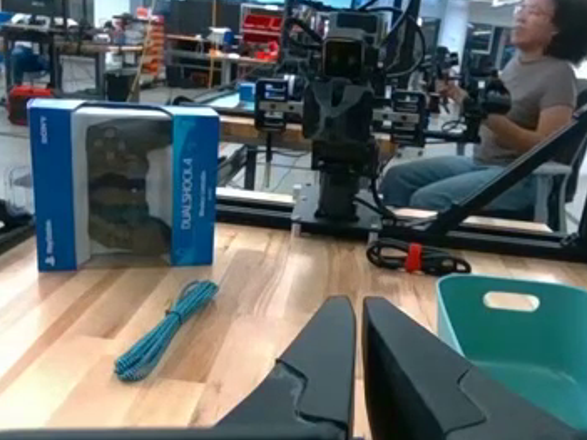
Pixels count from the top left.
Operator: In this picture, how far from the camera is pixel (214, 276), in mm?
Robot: 580
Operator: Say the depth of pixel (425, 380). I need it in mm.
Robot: 70
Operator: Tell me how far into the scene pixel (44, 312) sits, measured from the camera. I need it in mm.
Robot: 484
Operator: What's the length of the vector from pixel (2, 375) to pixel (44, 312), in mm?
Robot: 93
